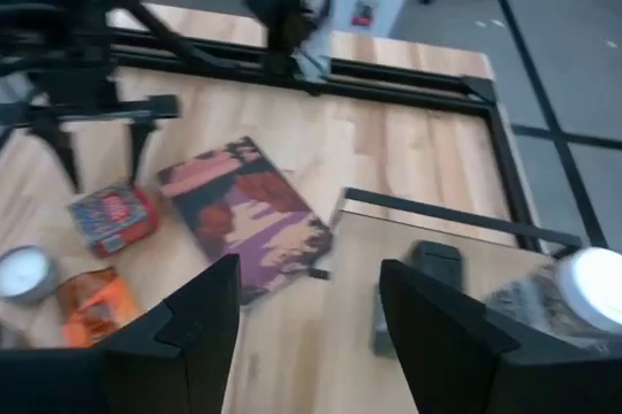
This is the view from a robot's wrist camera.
The gripper should point straight at the white-capped jar at (594, 286). How far must it move in each in-plane direction? Use metres. Just the number. Positive means right and up. (0.159, -0.052)
Hey, is the dark tin at (435, 262) within 0.33m of your fingertips right now? True or false? True
Going 0.035m along the direction the fingers point: short of the white-capped jar at (594, 286) still? True or false? True
